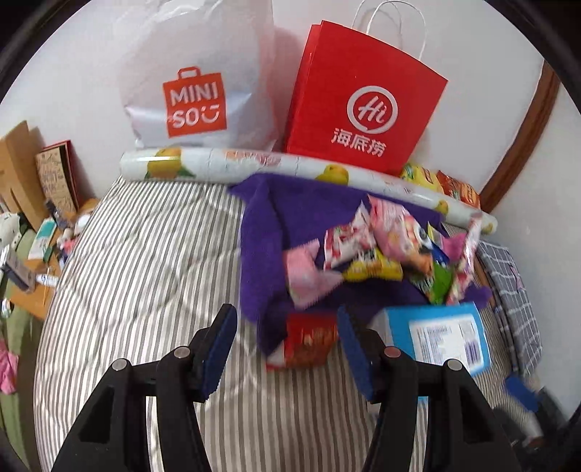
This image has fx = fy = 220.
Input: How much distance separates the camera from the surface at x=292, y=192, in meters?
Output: Looks like 0.311 meters.
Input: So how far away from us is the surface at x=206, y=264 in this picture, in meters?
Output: Somewhere near 0.232 meters.
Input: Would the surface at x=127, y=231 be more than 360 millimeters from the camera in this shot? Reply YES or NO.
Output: NO
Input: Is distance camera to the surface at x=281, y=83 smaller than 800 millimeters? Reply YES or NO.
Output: YES
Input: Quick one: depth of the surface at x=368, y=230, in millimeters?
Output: Approximately 221 millimeters.
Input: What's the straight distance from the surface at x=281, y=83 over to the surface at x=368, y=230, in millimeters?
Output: It's about 312 millimeters.
